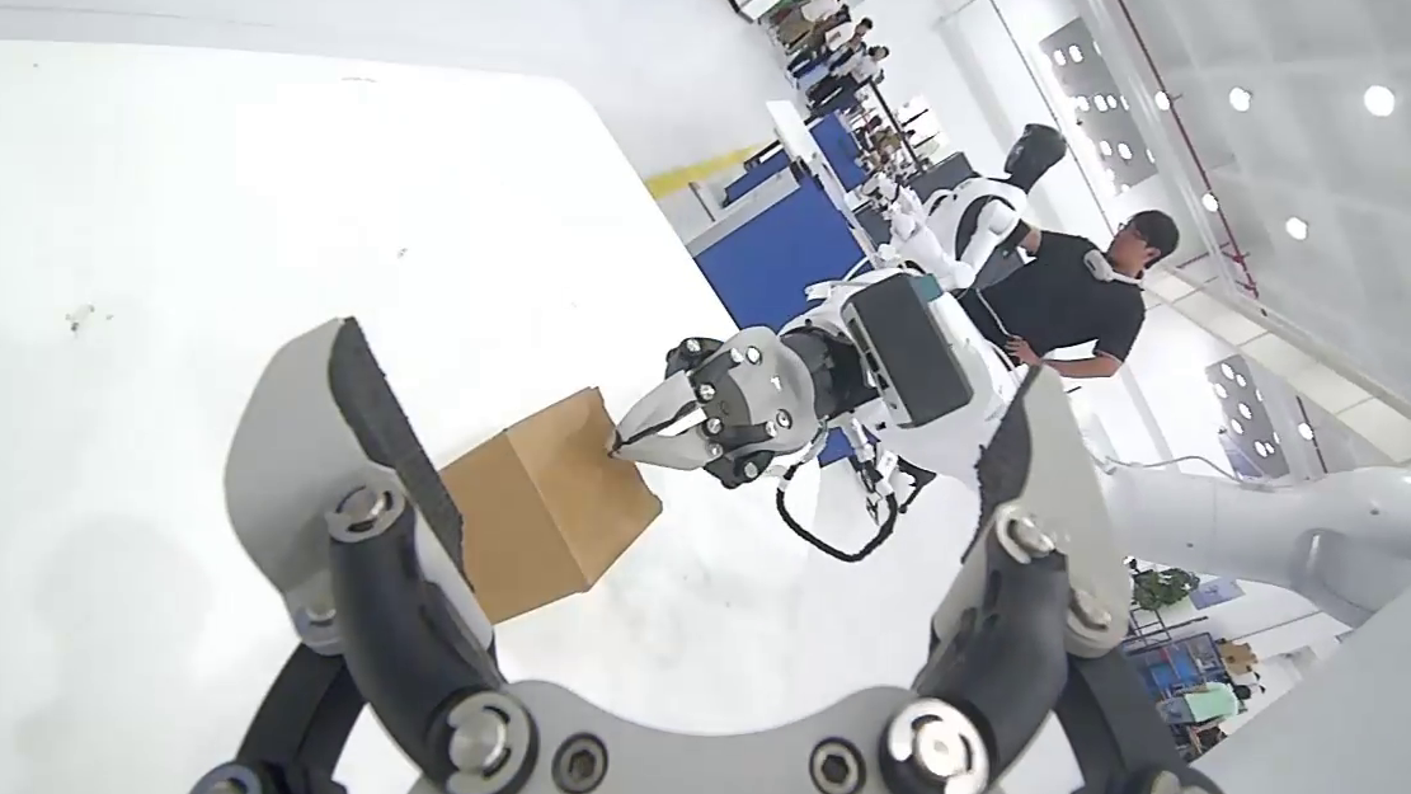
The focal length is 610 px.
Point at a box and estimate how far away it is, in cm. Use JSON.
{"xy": [546, 507], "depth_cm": 27.1}
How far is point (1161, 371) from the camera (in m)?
6.004
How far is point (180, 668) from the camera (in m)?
0.203
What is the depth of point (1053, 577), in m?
0.078
